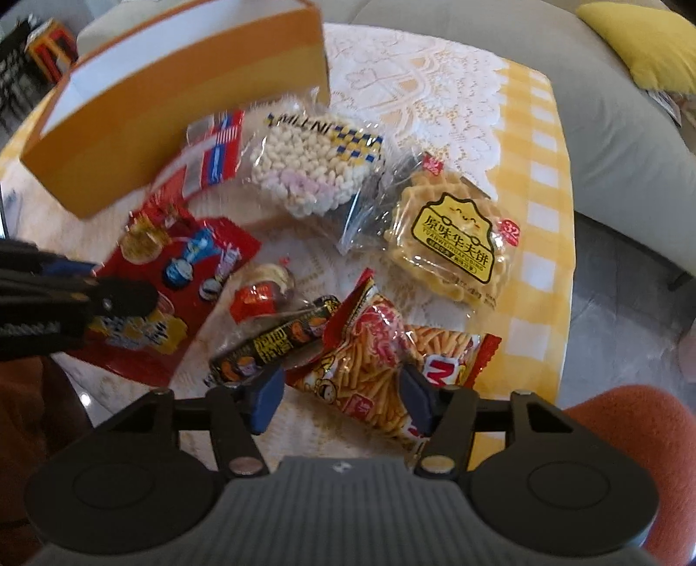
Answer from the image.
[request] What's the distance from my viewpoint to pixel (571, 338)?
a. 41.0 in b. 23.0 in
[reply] b
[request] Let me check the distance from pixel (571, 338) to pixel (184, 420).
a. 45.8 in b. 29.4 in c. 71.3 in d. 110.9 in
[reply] b
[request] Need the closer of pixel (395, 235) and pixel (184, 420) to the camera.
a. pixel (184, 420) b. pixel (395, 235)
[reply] a
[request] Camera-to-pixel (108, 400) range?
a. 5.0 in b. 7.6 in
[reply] b
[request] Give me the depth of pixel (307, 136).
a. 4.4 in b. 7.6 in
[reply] b
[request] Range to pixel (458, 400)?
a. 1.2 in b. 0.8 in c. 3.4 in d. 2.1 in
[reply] c
